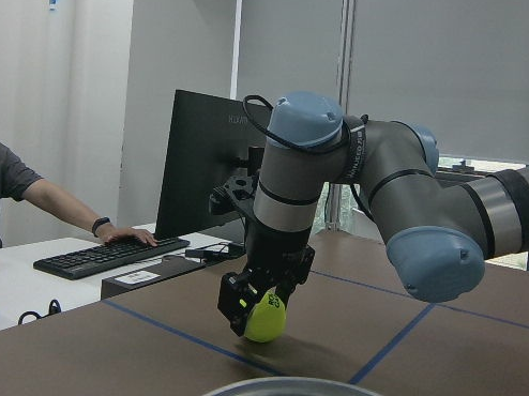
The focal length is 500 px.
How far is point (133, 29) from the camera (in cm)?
235.6
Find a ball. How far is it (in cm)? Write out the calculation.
Position in the image: (266, 325)
Edge pixels: (260, 342), (276, 294)
Size in pixels = √((276 - 260)² + (342 - 294)²) = 51 px
True size ≈ 6.4 cm
Distance = focal length × true size / size in pixels = 500 × 6.4 / 51 = 62.7 cm
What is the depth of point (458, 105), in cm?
247.1
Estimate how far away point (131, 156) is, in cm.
239.5
